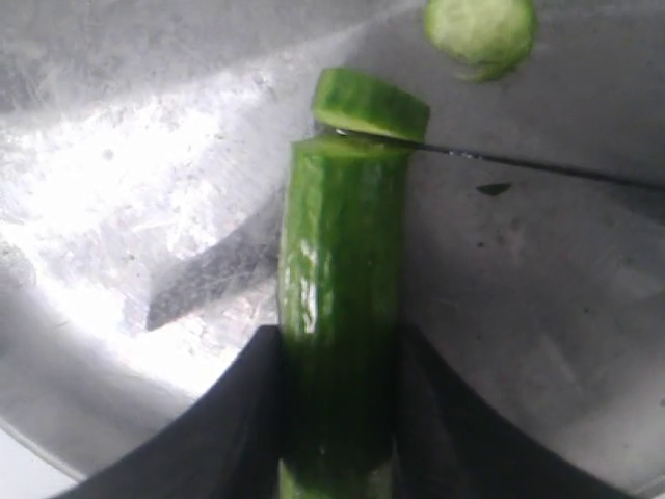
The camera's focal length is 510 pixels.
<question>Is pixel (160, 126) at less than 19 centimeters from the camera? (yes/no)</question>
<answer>Yes</answer>
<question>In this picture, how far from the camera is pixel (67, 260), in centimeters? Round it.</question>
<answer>The z-distance from the camera to pixel (67, 260) is 12 centimeters.</answer>
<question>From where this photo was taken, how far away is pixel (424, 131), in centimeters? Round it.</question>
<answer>The camera sees pixel (424, 131) at a depth of 11 centimeters.</answer>
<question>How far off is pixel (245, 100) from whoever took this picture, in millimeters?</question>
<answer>The estimated depth of pixel (245, 100) from the camera is 116 millimeters.</answer>
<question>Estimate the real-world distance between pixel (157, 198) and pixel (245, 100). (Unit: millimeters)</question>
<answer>The distance separating pixel (157, 198) and pixel (245, 100) is roughly 31 millimeters.</answer>
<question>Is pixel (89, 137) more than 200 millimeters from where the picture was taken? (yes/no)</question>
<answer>No</answer>
